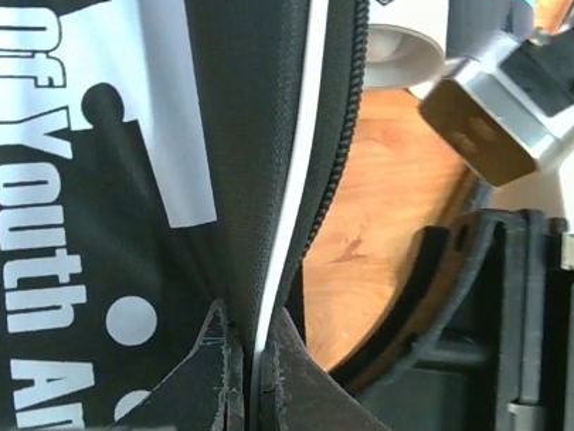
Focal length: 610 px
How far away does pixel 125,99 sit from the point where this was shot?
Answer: 18.9 centimeters
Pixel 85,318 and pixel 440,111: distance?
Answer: 12.9 centimeters
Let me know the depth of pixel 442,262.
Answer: 17.2 centimeters
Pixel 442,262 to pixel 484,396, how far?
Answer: 3.7 centimeters
